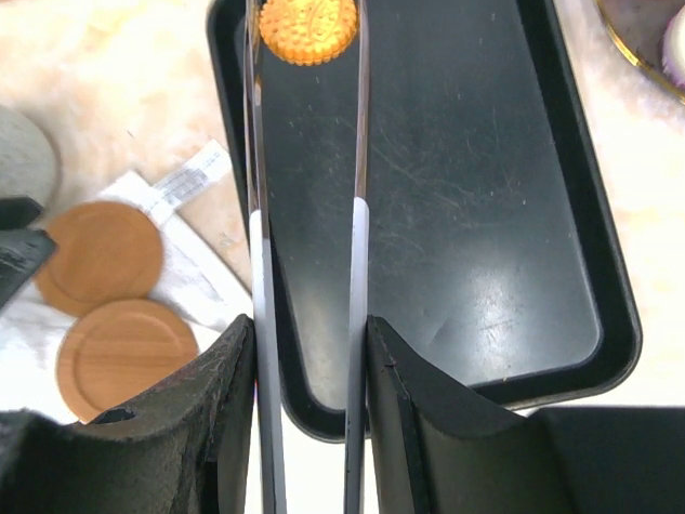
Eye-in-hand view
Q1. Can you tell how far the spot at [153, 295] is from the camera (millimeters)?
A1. Approximately 342 millimeters

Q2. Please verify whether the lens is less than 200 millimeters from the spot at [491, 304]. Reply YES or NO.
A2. NO

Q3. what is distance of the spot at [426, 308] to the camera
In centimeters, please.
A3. Approximately 33.9 centimeters

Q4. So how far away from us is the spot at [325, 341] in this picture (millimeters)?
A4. Approximately 344 millimeters

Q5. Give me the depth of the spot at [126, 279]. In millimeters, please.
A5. Approximately 332 millimeters

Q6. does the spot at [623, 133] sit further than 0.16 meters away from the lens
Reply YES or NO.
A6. YES

